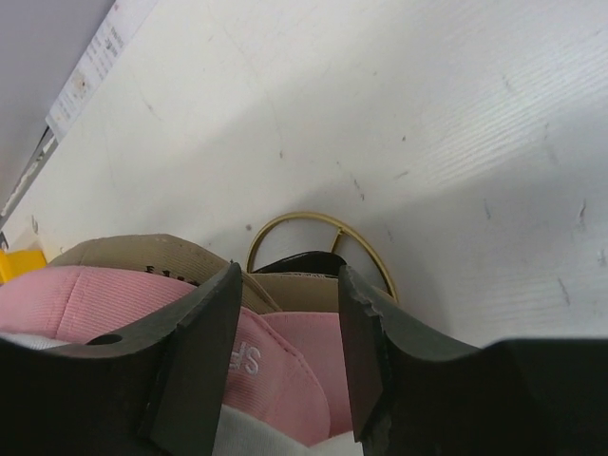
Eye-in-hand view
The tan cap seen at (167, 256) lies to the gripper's left.
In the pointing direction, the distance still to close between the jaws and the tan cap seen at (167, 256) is 1.1 in.
